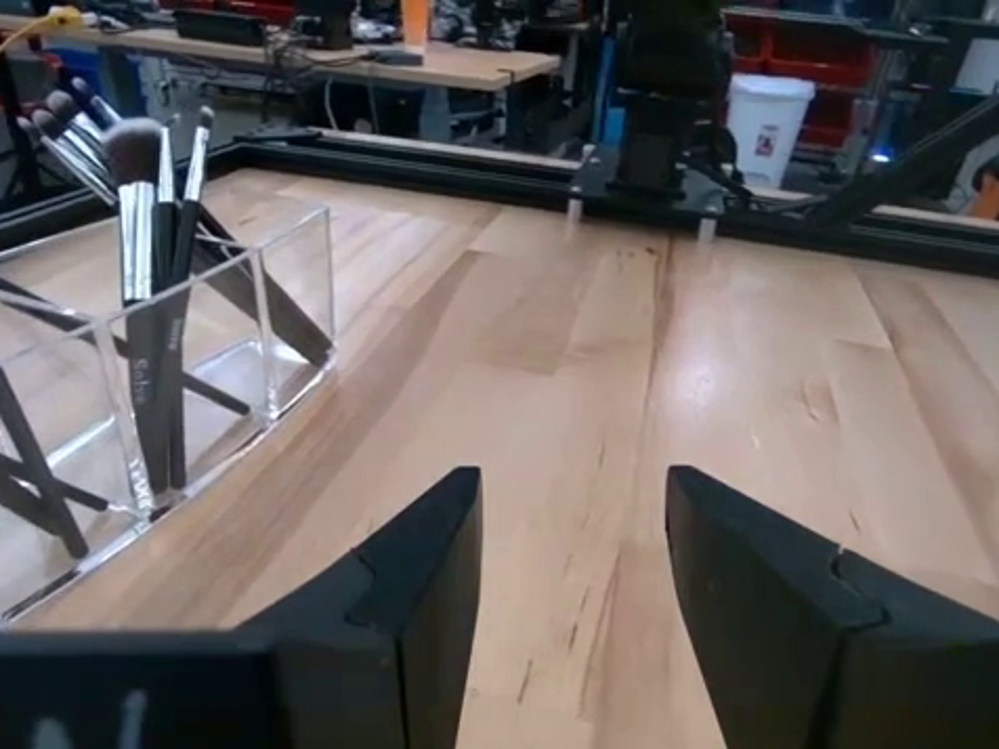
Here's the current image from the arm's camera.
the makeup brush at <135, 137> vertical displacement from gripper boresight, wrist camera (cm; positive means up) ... 6
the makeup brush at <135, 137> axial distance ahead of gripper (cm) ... 17
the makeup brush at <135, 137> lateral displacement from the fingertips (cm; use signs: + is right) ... -15
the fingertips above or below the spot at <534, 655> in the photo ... above
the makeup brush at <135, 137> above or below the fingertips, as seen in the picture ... above
